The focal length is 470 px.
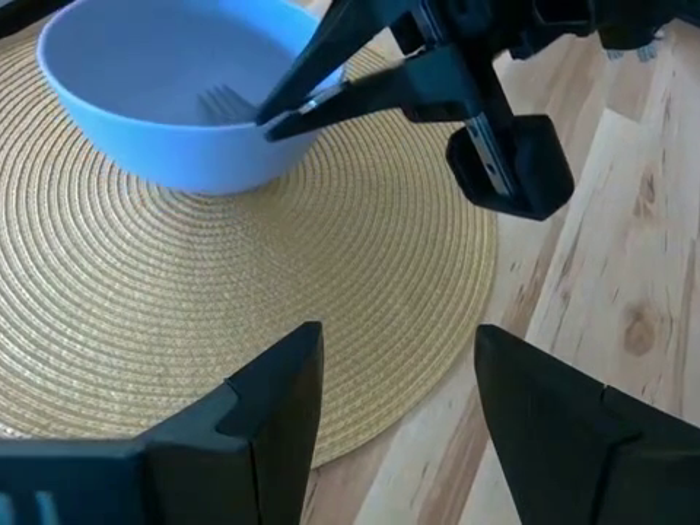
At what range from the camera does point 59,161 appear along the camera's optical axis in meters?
0.300

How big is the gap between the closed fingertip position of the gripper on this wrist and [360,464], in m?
0.147

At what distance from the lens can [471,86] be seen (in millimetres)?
183

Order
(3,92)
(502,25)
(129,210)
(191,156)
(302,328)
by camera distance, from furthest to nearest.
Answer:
(3,92)
(129,210)
(191,156)
(502,25)
(302,328)

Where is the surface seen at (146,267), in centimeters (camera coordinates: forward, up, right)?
(26.9, -0.3, -11.5)

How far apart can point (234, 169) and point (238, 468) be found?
0.190 m

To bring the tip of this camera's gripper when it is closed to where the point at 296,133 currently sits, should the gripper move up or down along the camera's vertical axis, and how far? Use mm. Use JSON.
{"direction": "up", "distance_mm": 73}

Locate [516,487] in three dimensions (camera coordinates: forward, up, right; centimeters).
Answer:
(8.3, -4.1, 3.0)

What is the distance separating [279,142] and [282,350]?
5.93 inches

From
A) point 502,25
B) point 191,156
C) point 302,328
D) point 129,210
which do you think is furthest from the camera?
point 129,210

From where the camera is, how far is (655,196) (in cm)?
35.6

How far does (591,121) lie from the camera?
39.1 centimetres

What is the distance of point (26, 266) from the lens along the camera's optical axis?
0.856 ft

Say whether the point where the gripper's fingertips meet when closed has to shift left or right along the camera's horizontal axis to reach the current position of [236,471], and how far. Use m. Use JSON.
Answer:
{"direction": "left", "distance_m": 0.026}

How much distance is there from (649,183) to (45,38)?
40.8cm

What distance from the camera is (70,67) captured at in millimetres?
245

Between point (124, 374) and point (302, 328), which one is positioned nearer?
point (302, 328)

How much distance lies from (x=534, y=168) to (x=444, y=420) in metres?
0.137

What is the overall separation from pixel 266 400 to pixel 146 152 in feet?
0.594

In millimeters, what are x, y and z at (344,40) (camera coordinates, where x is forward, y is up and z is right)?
(181, 85, -2)

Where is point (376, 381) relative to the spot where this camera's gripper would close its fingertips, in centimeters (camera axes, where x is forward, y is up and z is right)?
(14.4, -4.4, 0.1)

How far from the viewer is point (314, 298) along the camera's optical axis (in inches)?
10.75

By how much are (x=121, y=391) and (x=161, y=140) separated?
0.404ft

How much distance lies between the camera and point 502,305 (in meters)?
0.288

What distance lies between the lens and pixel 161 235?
0.281 m

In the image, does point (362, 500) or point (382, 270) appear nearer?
point (362, 500)

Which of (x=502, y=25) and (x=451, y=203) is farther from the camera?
(x=451, y=203)
